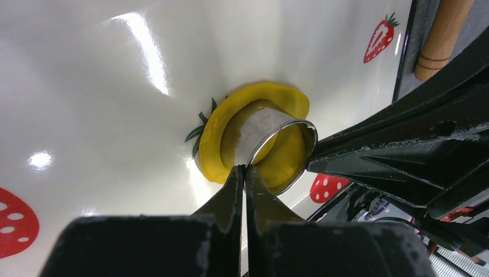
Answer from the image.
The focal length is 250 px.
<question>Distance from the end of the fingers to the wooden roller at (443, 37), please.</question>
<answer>Around 27.1 centimetres.</answer>
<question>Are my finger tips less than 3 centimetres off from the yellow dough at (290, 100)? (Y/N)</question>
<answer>N.</answer>
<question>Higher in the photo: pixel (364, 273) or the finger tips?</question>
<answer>The finger tips.</answer>
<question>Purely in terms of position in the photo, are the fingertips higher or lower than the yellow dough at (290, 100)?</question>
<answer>Lower.</answer>
